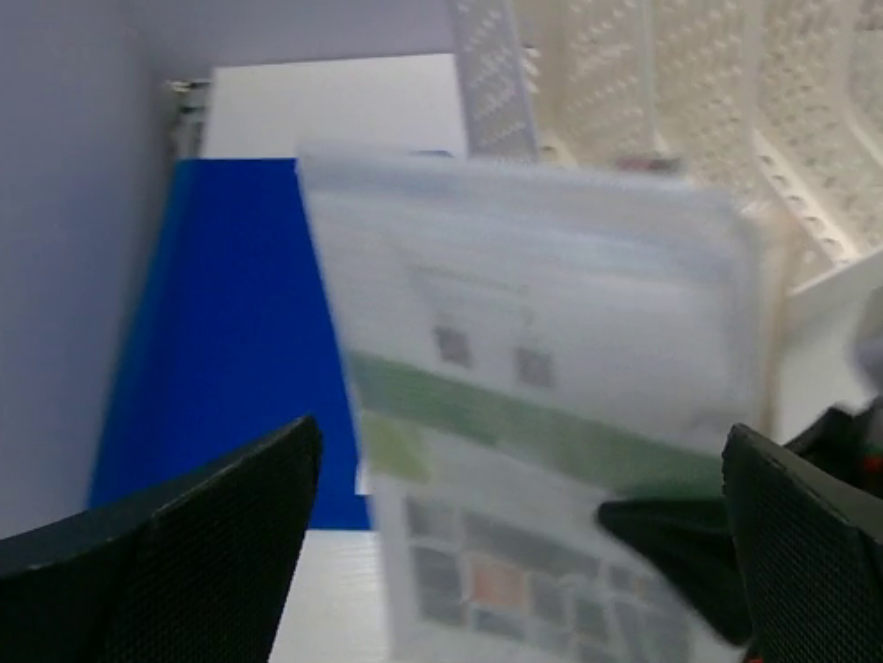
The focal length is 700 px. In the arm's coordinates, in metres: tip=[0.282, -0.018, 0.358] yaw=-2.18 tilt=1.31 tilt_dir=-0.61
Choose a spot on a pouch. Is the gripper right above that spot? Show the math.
Pouch: at (548, 452)
Where the gripper would land: (539, 572)
Offset right in the picture ≈ 0.006 m
Offset up in the picture ≈ 0.039 m
Picture right, in the arm's axes = (cos(yaw), sin(yaw)) = (cos(-2.18), sin(-2.18)) = (-0.572, -0.820)
Picture up, in the arm's axes = (-sin(yaw), cos(yaw)) = (0.820, -0.572)
Move = offset right * picture right + offset up * picture up = 0.006 * (-0.572, -0.820) + 0.039 * (0.820, -0.572) = (0.029, -0.027) m
New position = tip + move = (0.282, -0.018) + (0.029, -0.027) = (0.311, -0.045) m
Length of the move = sqrt(0.029^2 + (-0.027)^2) = 0.040 m
Lined up (within 0.02 m)? 0.040 >= 0.02, so no
